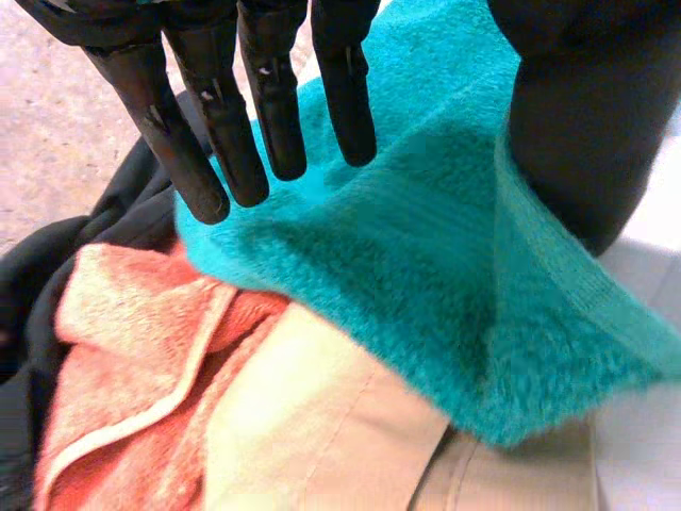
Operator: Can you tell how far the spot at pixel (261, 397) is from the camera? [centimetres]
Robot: 16.4
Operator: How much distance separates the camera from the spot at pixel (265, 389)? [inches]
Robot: 6.5
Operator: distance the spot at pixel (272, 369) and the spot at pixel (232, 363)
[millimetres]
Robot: 35
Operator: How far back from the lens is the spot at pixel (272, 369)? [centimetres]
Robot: 16.8
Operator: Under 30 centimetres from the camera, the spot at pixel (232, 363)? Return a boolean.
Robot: true
